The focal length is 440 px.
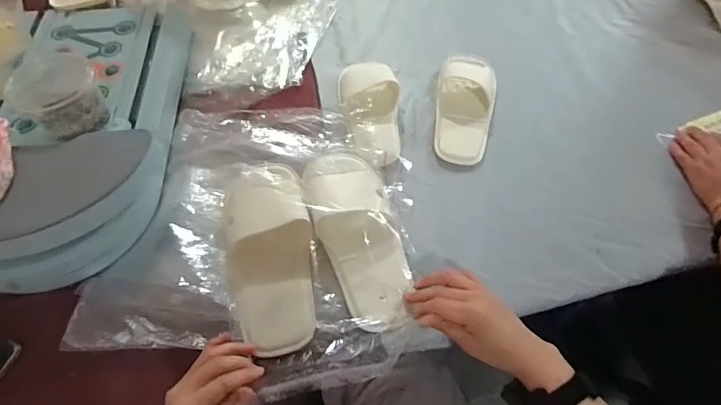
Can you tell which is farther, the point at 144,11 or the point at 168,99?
the point at 144,11

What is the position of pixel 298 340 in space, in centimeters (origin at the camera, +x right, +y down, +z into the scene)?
(-7.2, 16.0, 51.4)

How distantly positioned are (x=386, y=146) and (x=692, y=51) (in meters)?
0.633

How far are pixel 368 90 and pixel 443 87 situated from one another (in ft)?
0.427

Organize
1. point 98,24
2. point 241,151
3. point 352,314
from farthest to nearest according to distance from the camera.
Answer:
1. point 98,24
2. point 241,151
3. point 352,314

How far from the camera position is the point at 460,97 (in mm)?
735

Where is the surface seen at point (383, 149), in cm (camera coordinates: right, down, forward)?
(3.6, -8.3, 68.8)

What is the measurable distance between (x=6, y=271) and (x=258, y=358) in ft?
1.076

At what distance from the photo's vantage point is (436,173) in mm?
667

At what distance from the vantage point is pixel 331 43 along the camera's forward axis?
2.738ft

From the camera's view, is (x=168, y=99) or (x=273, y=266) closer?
(x=273, y=266)

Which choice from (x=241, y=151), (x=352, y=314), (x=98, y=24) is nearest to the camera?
(x=352, y=314)

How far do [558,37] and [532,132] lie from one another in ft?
0.785

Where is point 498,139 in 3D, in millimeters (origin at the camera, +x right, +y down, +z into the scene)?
(222, -100, 711)

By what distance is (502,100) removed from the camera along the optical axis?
2.605 ft

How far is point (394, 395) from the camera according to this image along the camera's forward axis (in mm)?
626

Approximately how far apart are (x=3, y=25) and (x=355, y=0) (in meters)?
0.603

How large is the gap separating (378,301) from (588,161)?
1.473ft

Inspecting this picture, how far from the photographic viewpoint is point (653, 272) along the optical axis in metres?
0.573

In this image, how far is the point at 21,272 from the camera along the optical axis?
545mm

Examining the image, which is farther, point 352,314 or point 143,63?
point 143,63

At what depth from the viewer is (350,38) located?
0.841 metres

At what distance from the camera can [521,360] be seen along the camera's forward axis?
46.6 centimetres
